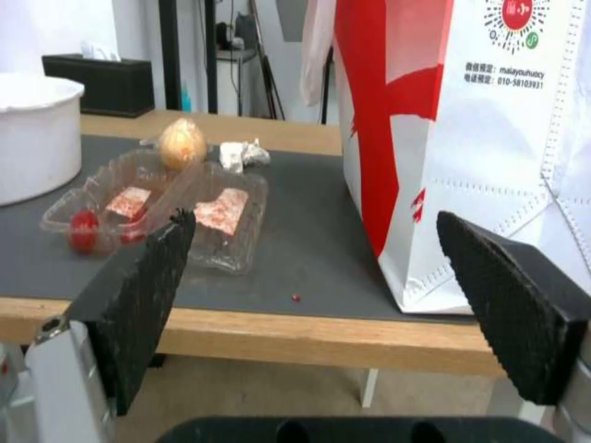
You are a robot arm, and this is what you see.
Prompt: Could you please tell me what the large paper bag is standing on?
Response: A wooden table with a dark grey top

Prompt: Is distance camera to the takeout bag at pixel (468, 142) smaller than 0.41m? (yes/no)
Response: yes

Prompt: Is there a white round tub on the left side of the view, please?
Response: Yes, there is.

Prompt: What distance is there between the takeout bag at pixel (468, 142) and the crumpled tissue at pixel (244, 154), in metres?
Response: approx. 0.366m

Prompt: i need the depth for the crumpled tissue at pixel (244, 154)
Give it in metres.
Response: approx. 0.514m

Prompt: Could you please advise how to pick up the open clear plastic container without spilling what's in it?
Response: Grip it gently by the rim and keep it level, since the thin plastic can flex.

